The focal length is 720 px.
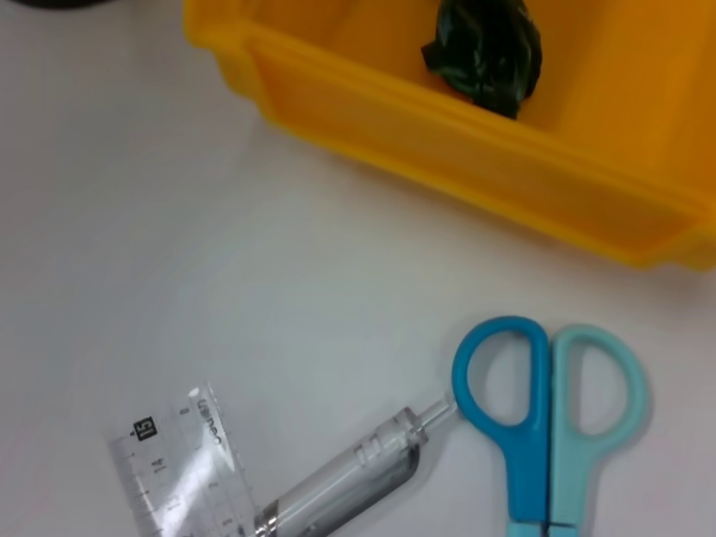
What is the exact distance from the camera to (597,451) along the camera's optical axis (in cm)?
19.3

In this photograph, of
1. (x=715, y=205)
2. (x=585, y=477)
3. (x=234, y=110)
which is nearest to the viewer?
(x=715, y=205)

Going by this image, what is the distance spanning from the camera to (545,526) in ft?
0.617

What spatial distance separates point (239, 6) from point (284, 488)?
12.3 cm

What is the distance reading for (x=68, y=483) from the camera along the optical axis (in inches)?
7.90

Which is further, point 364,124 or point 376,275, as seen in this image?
point 376,275

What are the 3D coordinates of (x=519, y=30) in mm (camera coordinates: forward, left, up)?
(209, -47, 69)

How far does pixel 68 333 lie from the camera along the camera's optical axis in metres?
0.213

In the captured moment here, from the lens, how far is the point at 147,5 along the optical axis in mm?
246

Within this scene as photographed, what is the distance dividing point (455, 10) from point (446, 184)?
5.8 centimetres

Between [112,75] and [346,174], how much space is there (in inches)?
3.32

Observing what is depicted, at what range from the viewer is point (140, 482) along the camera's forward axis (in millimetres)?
200

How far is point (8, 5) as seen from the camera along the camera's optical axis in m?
0.247

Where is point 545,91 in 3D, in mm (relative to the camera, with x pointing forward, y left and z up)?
(222, -58, 54)

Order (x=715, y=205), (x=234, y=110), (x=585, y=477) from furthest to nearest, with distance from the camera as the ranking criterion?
(x=234, y=110), (x=585, y=477), (x=715, y=205)

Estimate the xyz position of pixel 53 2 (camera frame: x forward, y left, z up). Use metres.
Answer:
(0.240, 0.100, 0.087)

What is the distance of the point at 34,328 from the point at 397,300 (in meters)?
0.107

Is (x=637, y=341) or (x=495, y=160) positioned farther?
(x=637, y=341)

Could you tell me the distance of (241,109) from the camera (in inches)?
9.21

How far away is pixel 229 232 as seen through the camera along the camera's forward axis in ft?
0.727

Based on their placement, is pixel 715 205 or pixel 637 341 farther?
pixel 637 341

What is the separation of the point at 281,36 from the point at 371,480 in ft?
0.382

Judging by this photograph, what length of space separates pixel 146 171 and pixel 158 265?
3.2 cm
